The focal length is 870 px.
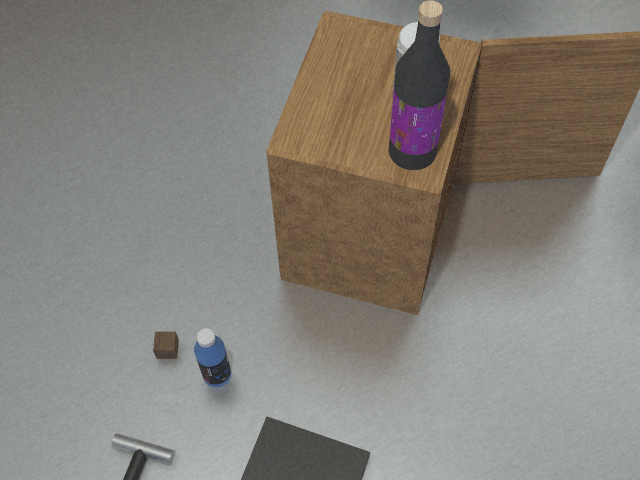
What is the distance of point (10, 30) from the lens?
6.845 feet

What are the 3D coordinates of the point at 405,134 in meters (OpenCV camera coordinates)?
(0.126, -0.156, 1.278)

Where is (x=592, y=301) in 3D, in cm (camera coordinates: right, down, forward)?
(53.2, 12.0, 169.1)

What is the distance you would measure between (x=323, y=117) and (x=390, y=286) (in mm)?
377

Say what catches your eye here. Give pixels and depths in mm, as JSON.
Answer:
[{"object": "bottle", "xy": [212, 358], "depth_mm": 1506}]

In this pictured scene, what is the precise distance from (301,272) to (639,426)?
2.228ft

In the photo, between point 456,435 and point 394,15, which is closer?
point 456,435

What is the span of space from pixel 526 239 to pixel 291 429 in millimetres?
623

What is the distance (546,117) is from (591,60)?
161 mm

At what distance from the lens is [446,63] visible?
119.0 cm

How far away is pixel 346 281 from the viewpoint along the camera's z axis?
165.0cm

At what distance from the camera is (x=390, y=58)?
4.811ft

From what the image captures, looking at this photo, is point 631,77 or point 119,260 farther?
point 119,260

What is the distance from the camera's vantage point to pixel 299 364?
5.354ft

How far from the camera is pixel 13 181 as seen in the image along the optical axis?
6.095 feet

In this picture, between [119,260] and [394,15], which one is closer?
[119,260]

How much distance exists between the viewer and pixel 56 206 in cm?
182.3

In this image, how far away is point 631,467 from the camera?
4.998 ft
